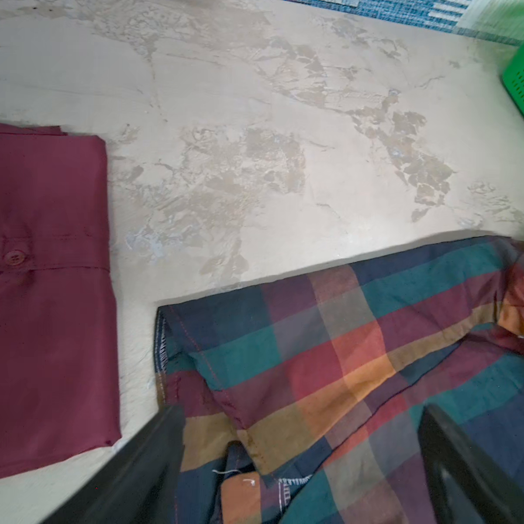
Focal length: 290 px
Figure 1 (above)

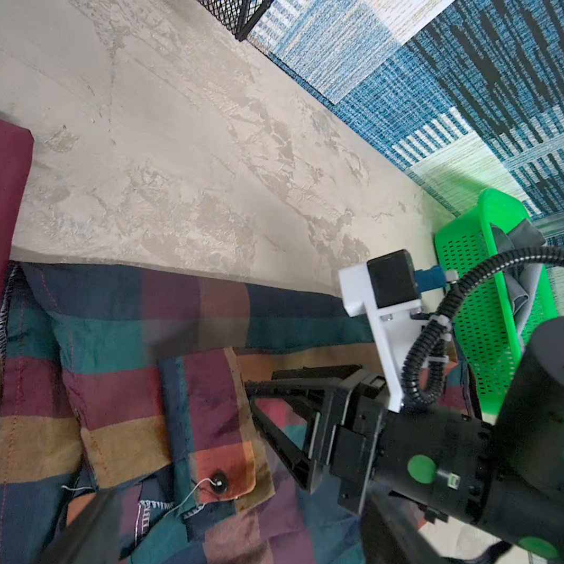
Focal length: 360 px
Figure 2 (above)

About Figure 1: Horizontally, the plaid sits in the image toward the right.
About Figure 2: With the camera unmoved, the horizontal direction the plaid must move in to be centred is right.
